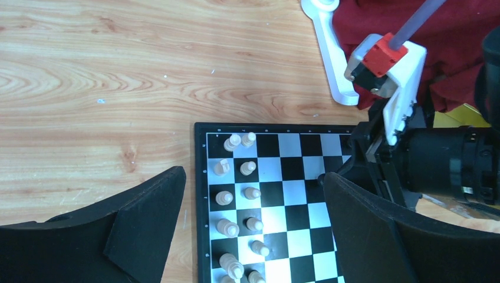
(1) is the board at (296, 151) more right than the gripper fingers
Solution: Yes
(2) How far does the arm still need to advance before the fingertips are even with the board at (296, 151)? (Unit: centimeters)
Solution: 13.4 centimeters
